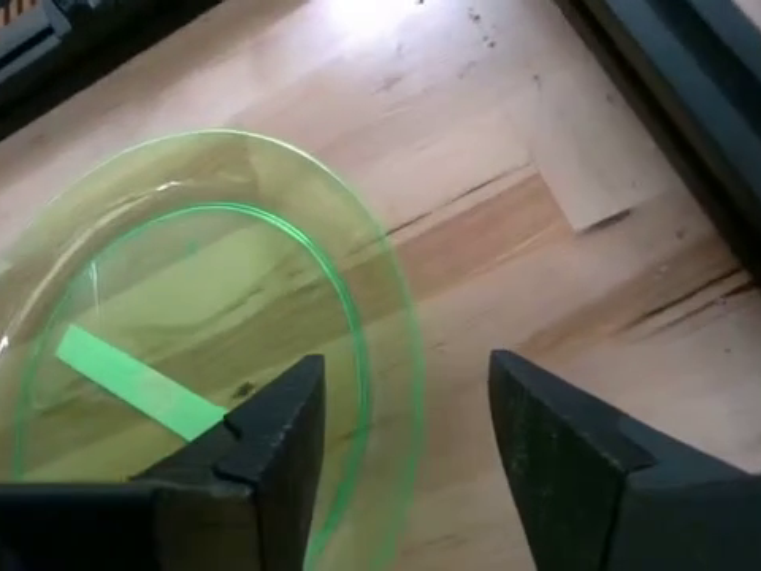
In a straight line, how far is the green plate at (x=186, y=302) from the fingertips (inches)? No need to be exact. Leave out the unit. Answer: 3
